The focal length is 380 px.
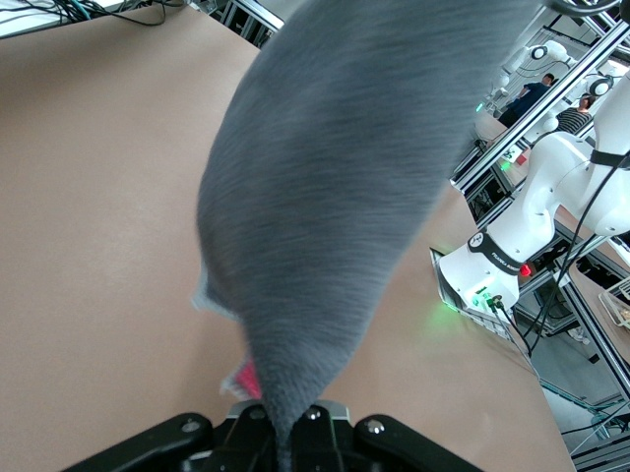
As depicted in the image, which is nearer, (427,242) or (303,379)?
(303,379)

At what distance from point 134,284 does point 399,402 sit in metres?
0.408

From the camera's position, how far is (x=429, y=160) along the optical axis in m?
0.111

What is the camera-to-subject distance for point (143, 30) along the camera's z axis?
93.6cm

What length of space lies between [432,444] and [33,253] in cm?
46.7

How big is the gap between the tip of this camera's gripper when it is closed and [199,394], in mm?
295

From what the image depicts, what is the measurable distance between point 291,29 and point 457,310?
832mm

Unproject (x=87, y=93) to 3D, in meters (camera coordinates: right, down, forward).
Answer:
(-0.399, -0.253, 0.653)

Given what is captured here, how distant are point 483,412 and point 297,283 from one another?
68.4 cm

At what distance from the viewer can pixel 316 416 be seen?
117 millimetres

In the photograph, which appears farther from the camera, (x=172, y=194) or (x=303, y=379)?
(x=172, y=194)

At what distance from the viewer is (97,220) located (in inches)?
19.32

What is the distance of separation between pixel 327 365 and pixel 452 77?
95 millimetres

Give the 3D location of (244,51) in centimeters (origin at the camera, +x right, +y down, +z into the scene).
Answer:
(-24.2, -62.3, 125.0)

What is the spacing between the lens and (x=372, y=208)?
0.380 feet

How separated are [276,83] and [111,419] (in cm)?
36.2

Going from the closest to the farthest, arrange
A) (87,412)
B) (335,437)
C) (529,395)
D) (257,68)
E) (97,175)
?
(335,437) → (257,68) → (87,412) → (97,175) → (529,395)

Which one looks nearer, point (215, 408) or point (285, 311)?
point (285, 311)

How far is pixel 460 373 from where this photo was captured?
0.704 m

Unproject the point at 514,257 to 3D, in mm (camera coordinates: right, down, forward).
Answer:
(445, 38, 861)

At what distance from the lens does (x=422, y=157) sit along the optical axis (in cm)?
11.1

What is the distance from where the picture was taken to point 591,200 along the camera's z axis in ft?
2.314

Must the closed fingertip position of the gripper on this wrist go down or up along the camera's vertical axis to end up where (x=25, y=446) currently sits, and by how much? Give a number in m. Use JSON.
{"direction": "down", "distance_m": 0.106}

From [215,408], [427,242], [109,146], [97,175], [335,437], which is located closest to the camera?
[335,437]

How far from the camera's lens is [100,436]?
33.9 centimetres

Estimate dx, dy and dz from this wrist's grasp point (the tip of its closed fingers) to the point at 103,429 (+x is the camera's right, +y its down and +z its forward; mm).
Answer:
(-185, 110, 180)

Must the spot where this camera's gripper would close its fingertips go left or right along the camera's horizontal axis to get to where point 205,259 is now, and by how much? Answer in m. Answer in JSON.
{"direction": "left", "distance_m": 0.029}
